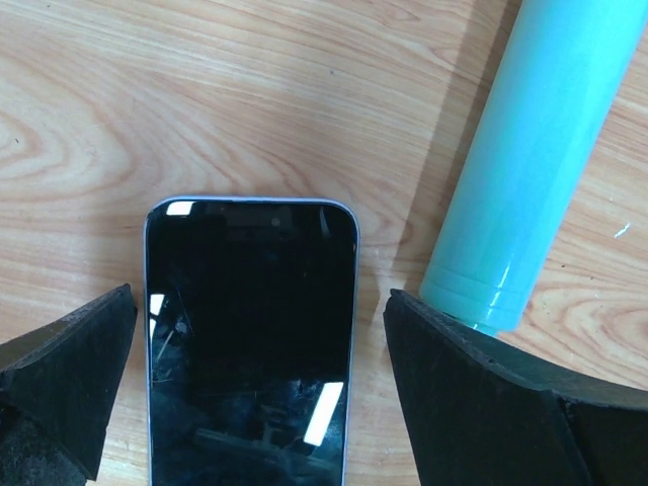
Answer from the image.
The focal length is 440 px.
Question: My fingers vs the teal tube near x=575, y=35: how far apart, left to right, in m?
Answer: 0.089 m to the right.

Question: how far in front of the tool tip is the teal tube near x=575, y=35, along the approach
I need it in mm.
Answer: Around 43 mm.

